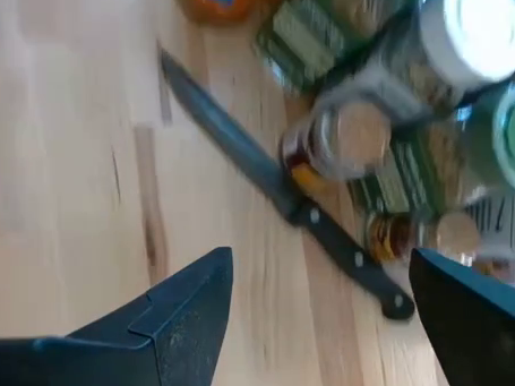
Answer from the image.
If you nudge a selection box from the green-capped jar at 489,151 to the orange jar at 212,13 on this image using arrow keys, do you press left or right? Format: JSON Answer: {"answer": "left"}
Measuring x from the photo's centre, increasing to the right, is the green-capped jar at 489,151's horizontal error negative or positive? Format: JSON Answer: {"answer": "positive"}
